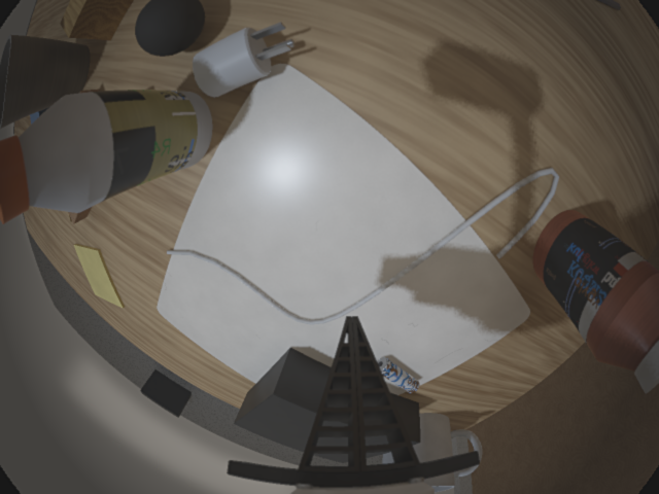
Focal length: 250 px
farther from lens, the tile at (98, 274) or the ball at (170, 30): The tile.
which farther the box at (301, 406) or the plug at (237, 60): The box.
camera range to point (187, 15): 7.1 centimeters.
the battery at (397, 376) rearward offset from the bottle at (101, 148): 12.3 centimeters.
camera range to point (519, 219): 12.0 centimeters.
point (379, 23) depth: 8.7 centimeters.
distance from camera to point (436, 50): 8.9 centimeters.
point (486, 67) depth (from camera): 8.6 centimeters.
